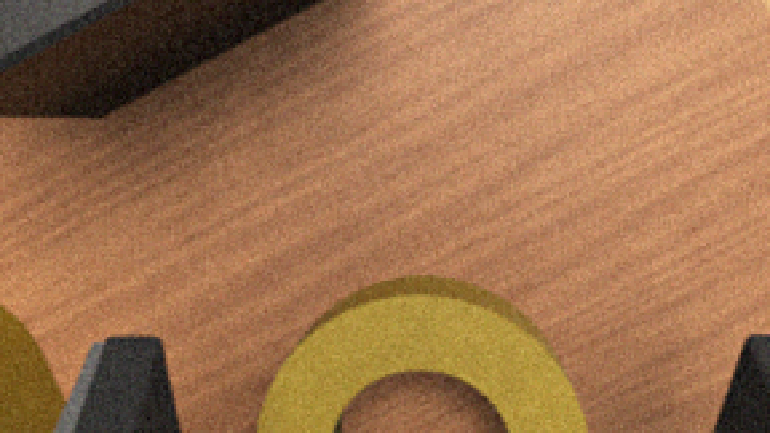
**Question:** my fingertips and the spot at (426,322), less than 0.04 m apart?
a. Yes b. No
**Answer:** a

